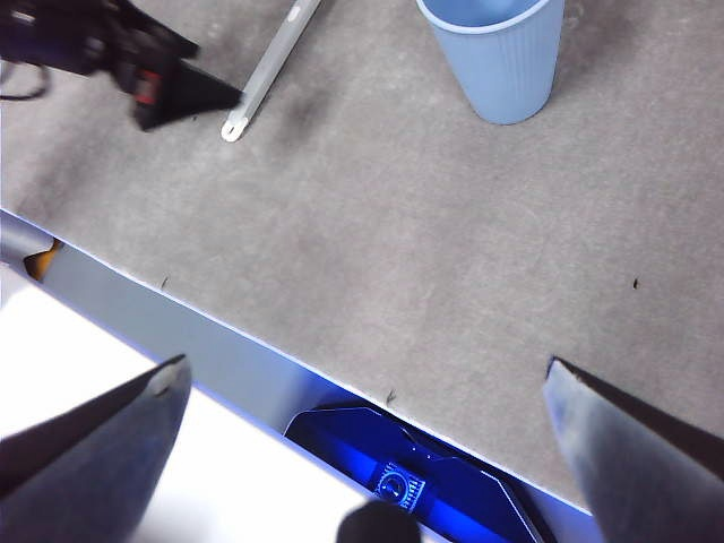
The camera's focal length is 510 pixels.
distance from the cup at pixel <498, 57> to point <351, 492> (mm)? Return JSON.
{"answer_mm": 272}

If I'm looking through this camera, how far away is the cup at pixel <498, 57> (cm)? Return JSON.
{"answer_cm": 28.1}

